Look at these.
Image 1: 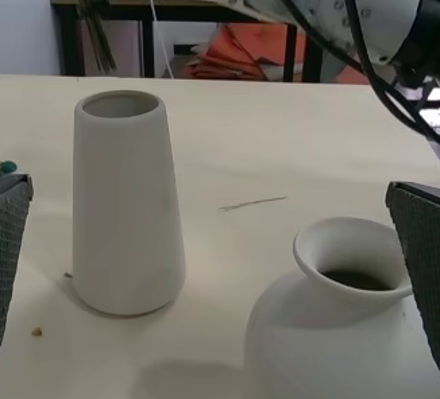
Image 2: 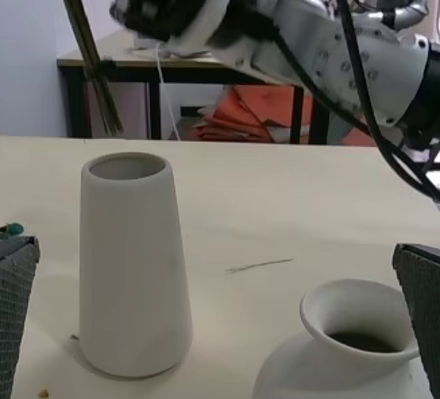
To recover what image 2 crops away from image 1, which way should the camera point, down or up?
down
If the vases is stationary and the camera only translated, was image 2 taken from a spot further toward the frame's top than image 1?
yes
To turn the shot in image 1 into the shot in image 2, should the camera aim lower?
no
